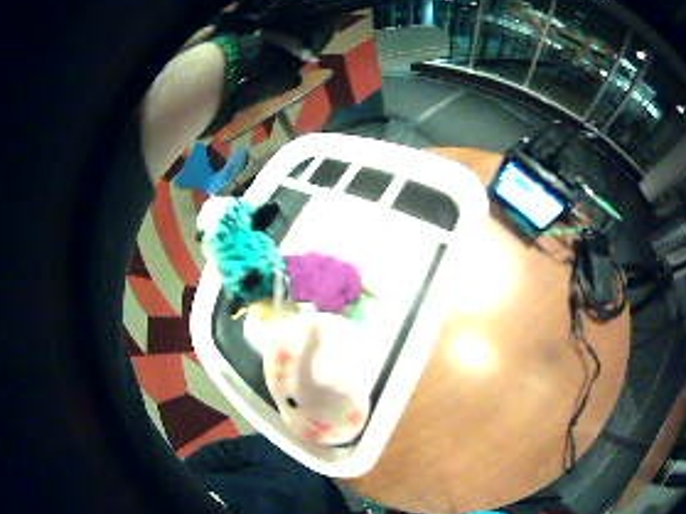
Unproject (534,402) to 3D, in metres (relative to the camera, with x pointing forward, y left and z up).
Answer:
(0.144, -0.261, -0.227)

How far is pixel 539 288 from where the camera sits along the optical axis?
20.5 centimetres

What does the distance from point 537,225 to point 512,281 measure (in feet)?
0.363

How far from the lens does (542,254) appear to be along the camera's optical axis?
0.722 feet

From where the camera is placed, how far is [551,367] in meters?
0.151

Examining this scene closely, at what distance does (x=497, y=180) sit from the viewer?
0.808ft

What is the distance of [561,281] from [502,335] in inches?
6.08

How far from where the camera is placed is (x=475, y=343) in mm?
223

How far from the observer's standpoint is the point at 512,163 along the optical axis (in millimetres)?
200

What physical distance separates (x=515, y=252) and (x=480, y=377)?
0.215 meters

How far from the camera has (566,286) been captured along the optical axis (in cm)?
18.1

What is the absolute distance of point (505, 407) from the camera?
16.6 centimetres

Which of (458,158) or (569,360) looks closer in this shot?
(569,360)

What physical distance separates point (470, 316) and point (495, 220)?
0.182 metres

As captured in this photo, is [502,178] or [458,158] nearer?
[502,178]

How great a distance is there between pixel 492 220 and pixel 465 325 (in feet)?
0.646

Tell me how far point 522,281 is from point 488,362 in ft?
0.469

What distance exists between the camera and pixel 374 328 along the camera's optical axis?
23.4cm

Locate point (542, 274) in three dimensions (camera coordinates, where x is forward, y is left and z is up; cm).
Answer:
(21.1, -31.6, -2.7)

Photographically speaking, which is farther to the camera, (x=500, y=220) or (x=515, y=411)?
(x=500, y=220)

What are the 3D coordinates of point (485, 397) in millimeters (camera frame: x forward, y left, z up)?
(186, -184, -206)
